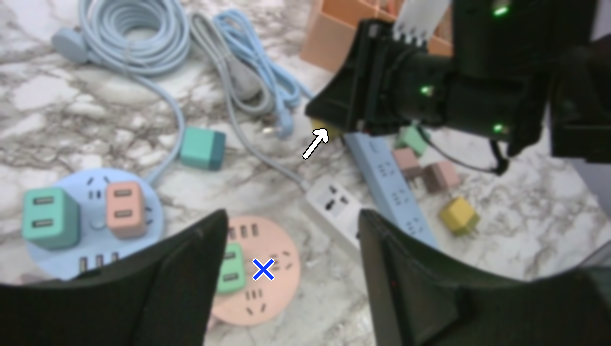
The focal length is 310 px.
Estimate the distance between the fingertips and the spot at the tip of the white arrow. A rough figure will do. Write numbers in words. Two hundred ten millimetres.
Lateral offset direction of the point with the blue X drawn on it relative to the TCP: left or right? Left.
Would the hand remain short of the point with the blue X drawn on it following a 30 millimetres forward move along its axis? Yes.
